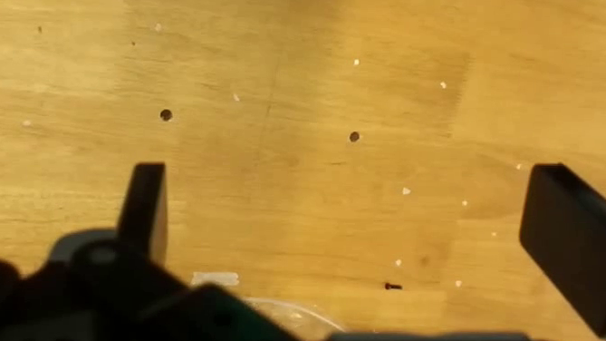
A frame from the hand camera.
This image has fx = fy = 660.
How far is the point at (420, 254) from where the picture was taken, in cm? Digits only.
63.4
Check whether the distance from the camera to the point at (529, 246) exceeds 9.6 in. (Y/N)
N
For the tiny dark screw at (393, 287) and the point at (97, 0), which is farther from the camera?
tiny dark screw at (393, 287)
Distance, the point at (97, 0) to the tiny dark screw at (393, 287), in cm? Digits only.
37.1
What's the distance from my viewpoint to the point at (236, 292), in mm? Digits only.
588
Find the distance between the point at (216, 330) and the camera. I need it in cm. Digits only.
8.9
